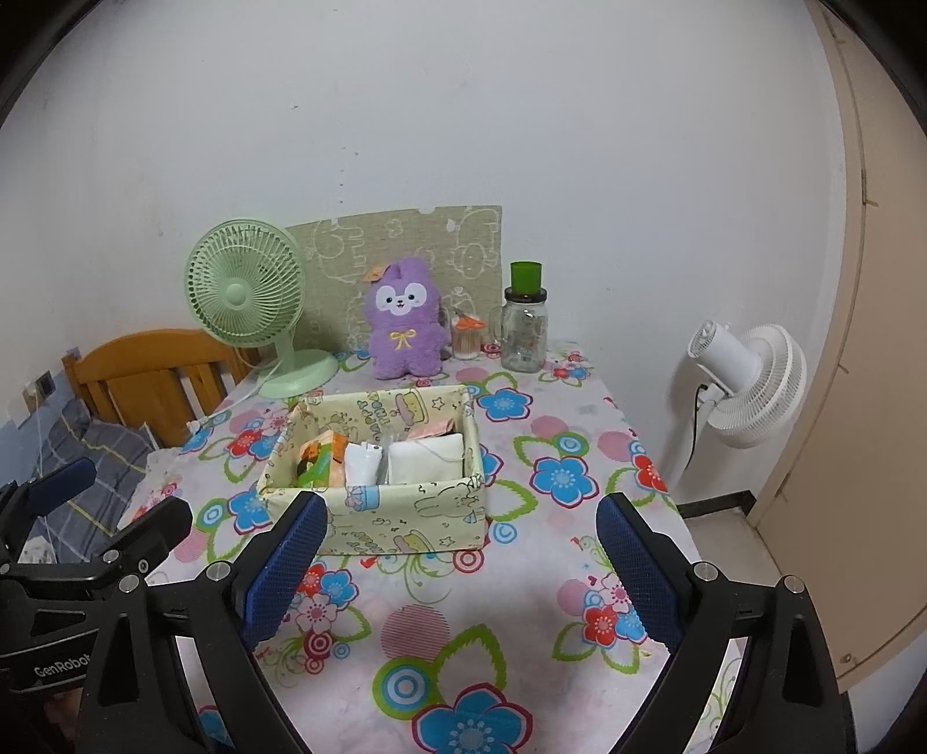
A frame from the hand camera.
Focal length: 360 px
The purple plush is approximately 0.129 m in width.
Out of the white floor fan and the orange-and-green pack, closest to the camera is the orange-and-green pack.
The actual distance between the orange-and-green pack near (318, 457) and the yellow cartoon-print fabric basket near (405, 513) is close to 0.108 m.
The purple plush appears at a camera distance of 0.592 m.
